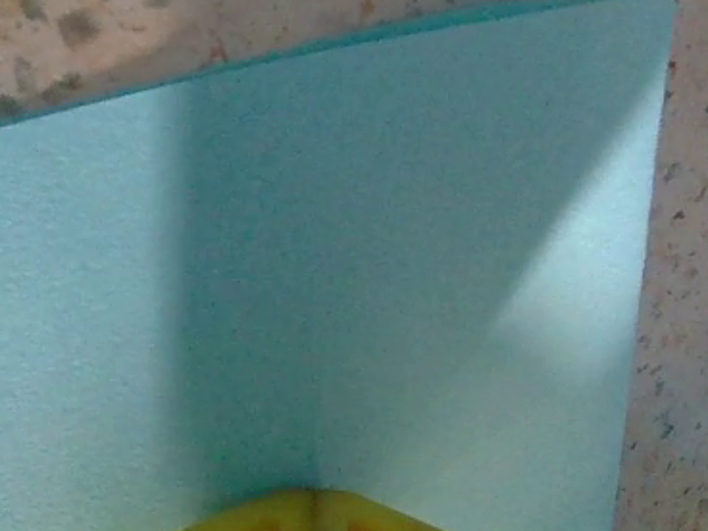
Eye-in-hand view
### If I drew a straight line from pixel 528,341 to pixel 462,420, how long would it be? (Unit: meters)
0.014 meters

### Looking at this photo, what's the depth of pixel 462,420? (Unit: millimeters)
101 millimeters

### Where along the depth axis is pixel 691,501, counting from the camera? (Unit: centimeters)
15.1 centimeters

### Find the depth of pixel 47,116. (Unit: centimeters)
6.0 centimeters

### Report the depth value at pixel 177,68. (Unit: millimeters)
67 millimeters

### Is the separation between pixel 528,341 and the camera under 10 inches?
yes

